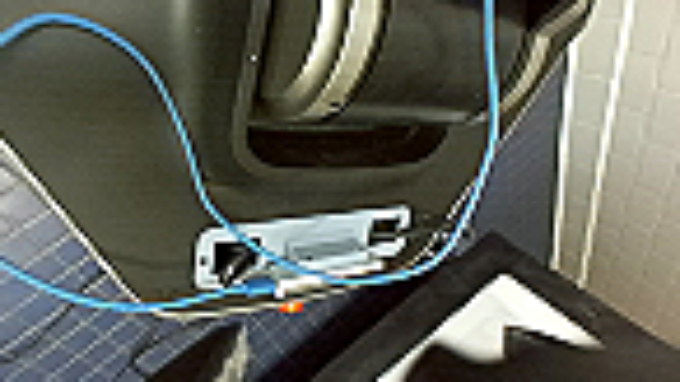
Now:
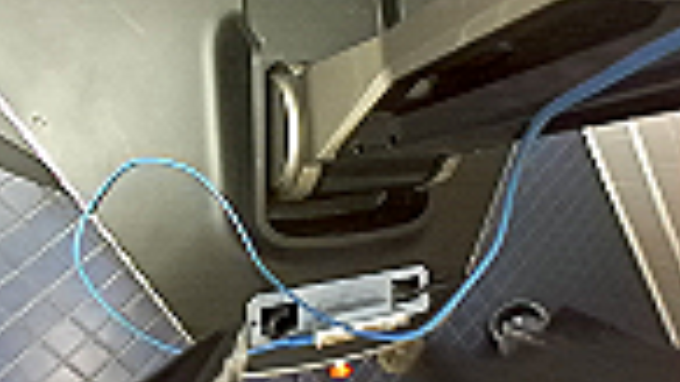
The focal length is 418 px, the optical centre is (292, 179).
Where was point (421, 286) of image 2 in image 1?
[399, 229]
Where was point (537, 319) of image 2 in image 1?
[467, 239]
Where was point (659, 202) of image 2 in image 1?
[603, 145]
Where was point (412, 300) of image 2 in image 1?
[385, 242]
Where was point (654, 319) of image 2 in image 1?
[547, 241]
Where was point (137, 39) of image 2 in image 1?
out of view
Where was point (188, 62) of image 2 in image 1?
out of view
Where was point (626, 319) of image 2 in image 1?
[527, 239]
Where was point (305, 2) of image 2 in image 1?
out of view
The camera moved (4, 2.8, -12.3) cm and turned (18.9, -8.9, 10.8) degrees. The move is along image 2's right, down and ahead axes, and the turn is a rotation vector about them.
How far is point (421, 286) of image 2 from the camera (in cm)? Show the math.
Same point in image 1: (399, 229)
Lens distortion: small
Without the rotation = (399, 229) rotated by (-18.9, 8.9, -10.8) degrees = (509, 355)
Parallax in x = 509 - 421 = 88 px
Pixels from centre = 509 - 292 = 217 px
Depth = (focal length * move right - pixels from centre * move ahead) / parallax = (418 * 4 - 217 * (-12.3)) / 88 = (1672 - (-2669.1)) / 88 = 4341.1 / 88 = 49.3 cm
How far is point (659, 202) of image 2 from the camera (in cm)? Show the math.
Same point in image 1: (603, 145)
Lens distortion: small
Without the rotation = (603, 145) rotated by (-18.9, 8.9, -10.8) degrees = (719, 215)
Parallax in x = 719 - 659 = 60 px
Pixels from centre = 719 - 292 = 427 px
Depth = (focal length * move right - pixels from centre * move ahead) / parallax = (418 * 4 - 427 * (-12.3)) / 60 = (1672 - (-5252.1)) / 60 = 6924.1 / 60 = 115.4 cm
